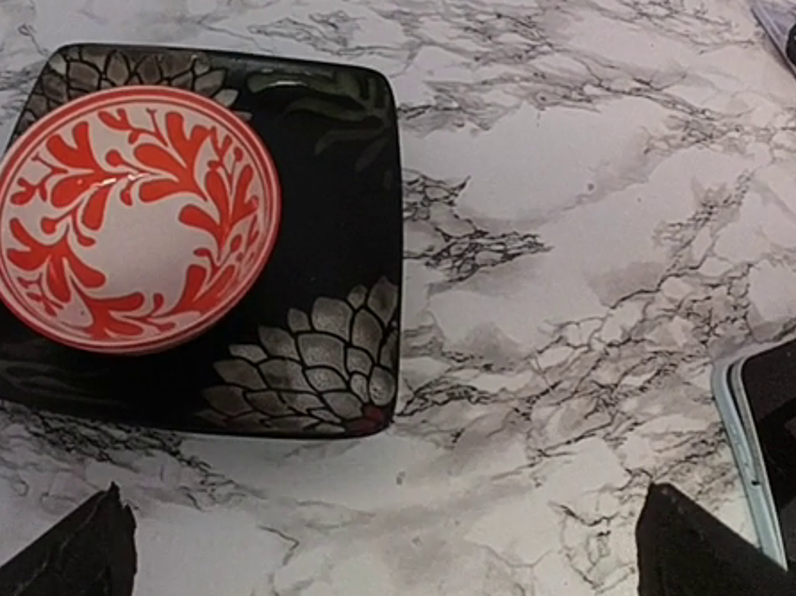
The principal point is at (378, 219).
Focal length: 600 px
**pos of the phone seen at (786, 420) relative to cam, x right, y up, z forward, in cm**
(21.5, -10.7, 25.7)

